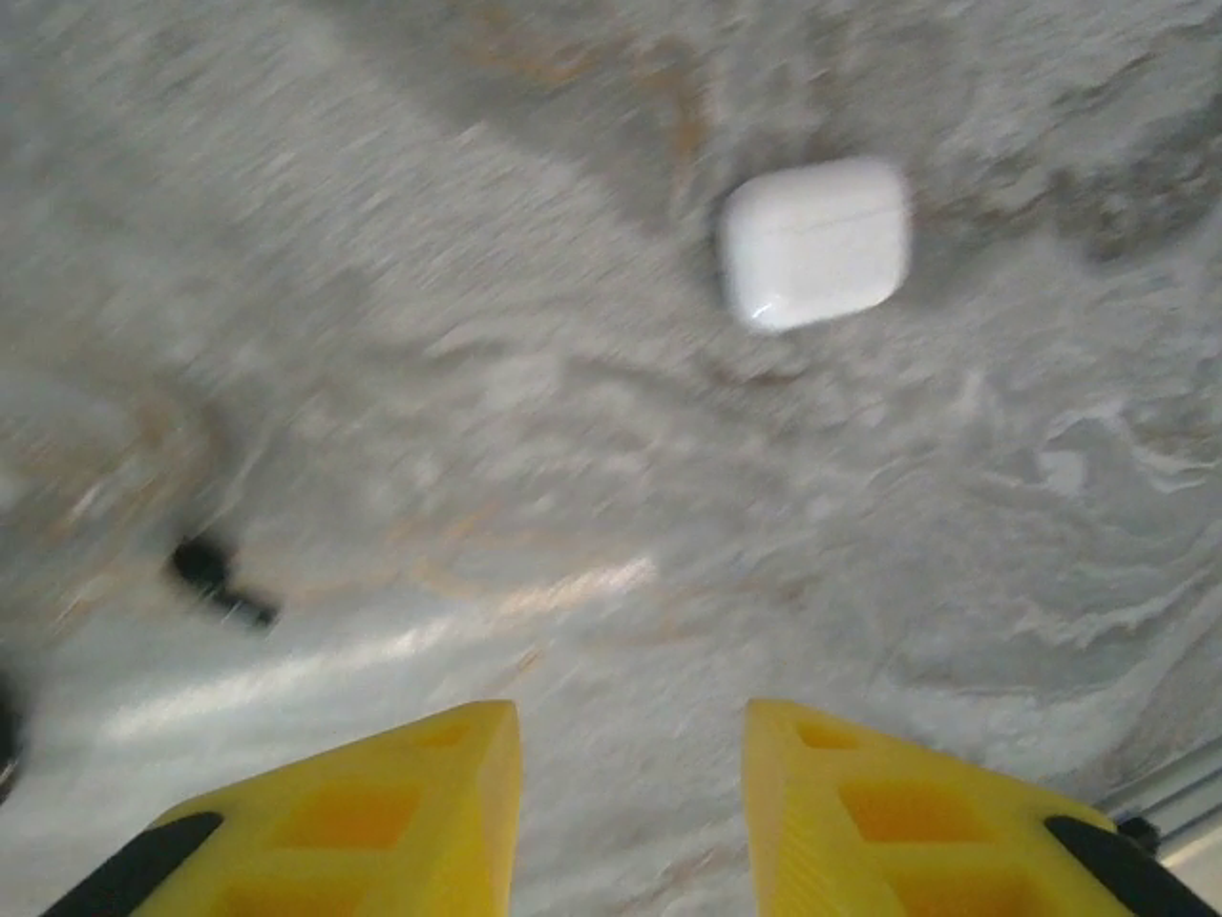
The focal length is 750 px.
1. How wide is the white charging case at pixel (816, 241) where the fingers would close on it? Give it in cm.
About 6.0 centimeters.
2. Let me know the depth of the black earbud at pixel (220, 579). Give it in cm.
Roughly 18.9 centimeters from the viewpoint.
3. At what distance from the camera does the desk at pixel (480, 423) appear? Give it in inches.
I'd say 8.2 inches.
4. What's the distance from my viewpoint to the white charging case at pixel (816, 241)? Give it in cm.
It's 21.0 centimeters away.
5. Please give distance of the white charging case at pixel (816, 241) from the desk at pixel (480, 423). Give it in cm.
Around 10.7 centimeters, point to point.
